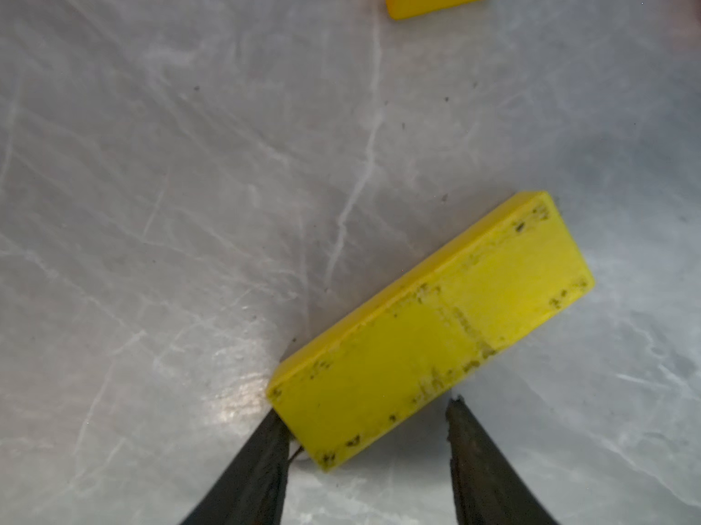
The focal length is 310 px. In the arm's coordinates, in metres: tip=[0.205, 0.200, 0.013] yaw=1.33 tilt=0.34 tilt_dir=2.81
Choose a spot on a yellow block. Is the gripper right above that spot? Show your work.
Yellow block: pixel (503, 278)
Where the gripper would land: (372, 420)
Error right in the image ≈ 0.035 m
Error up in the image ≈ 0.044 m
Image right, in the arm's axes = (cos(yaw), sin(yaw)) = (cos(1.33), sin(1.33)) = (0.238, 0.971)
Image up, in the arm's axes = (-sin(yaw), cos(yaw)) = (-0.971, 0.238)
Move = error right × image right + error up × image up = 0.035 × (0.238, 0.971) + 0.044 × (-0.971, 0.238) = (-0.034, 0.044) m
Target = tip + move = (0.205, 0.200) + (-0.034, 0.044) = (0.171, 0.244) m
Length of the move = √((-0.034)² + 0.044²) = 0.056 m
Lined up (within 0.02 m)? 0.056 ≥ 0.02, so no
